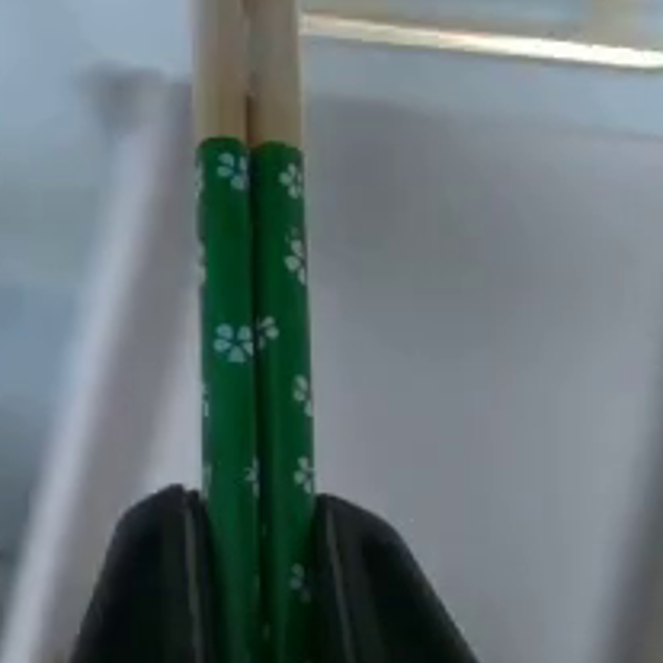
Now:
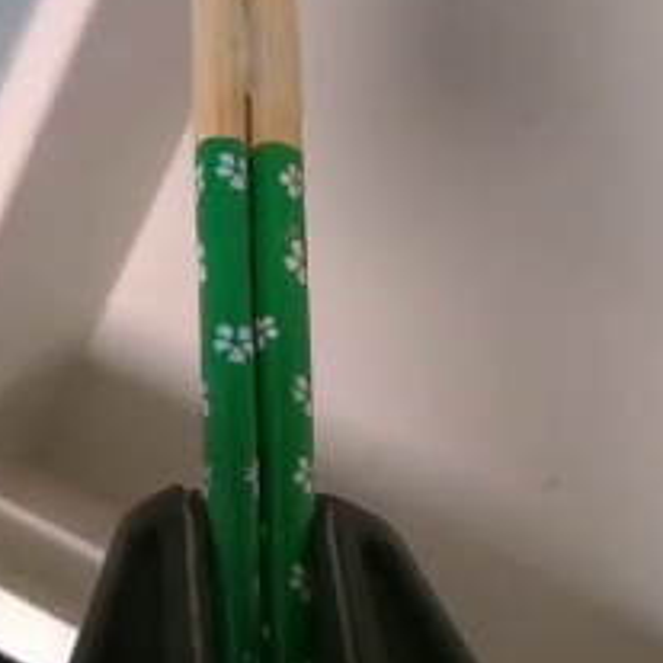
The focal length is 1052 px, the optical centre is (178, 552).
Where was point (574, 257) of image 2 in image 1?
[428, 479]
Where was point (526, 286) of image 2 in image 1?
[402, 503]
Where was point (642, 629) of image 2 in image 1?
out of view
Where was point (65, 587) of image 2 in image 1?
out of view
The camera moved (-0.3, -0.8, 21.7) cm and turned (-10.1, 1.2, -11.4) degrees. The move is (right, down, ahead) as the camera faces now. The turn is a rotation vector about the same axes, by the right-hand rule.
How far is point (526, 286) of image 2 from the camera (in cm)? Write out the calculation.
In image 1: (402, 503)
Lens distortion: small
With the camera's turn undone = (402, 503) rotated by (10.1, -1.2, 11.4) degrees = (407, 360)
Parallax in x = 407 - 526 = -119 px
Pixels from centre = 407 - 178 = 229 px
Depth = (focal length * move right - pixels from centre * move ahead) / parallax = (1052 * (-0.3) - 229 * 21.7) / (-119) = (-315.6 - 4969.3) / (-119) = -5284.9 / (-119) = 44.4 cm
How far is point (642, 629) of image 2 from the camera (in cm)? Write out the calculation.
In image 1: out of view, so can't triangulate
Depth by eye ≈ 44.4 cm
